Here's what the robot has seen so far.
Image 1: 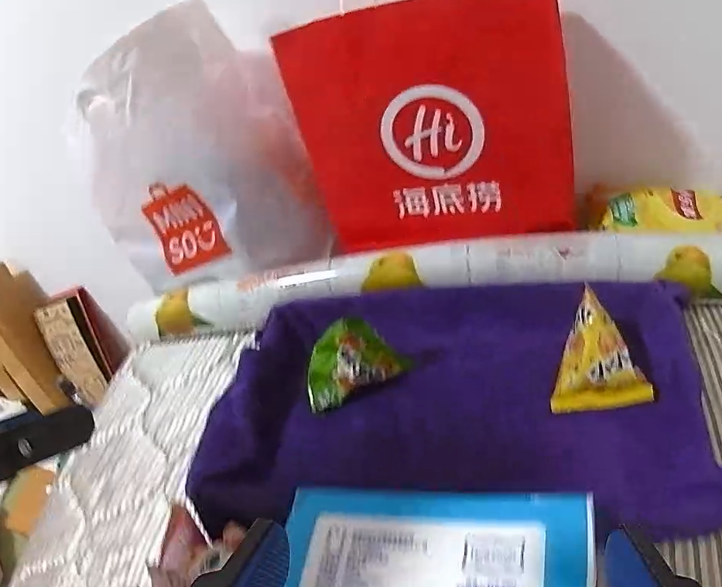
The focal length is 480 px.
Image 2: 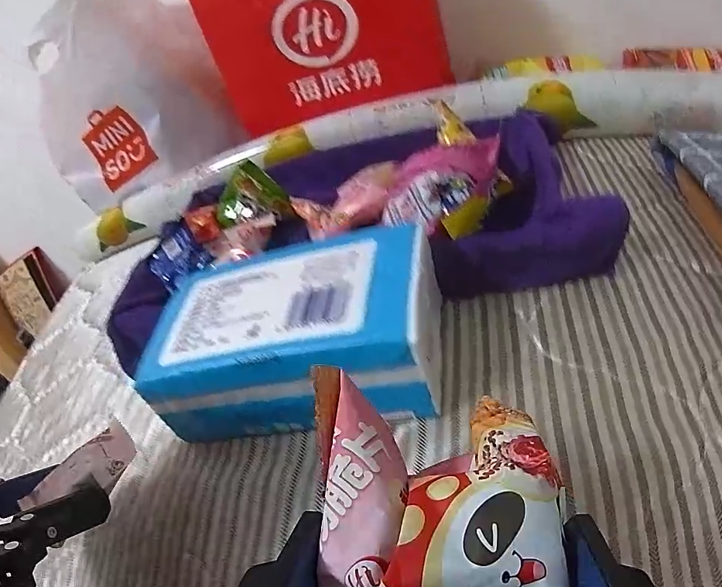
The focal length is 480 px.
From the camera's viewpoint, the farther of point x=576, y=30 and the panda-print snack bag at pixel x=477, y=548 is point x=576, y=30.
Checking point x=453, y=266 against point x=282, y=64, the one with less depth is point x=453, y=266.
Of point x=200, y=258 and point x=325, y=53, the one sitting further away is point x=325, y=53.
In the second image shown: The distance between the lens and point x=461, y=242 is ten inches.
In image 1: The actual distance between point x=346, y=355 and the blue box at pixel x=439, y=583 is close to eight inches.
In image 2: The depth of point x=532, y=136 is fourteen inches.
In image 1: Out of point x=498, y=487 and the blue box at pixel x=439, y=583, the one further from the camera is point x=498, y=487.
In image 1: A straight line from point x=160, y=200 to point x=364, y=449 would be thirteen inches long.
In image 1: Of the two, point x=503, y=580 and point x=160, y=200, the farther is point x=160, y=200.
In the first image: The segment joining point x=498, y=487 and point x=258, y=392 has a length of eight inches.
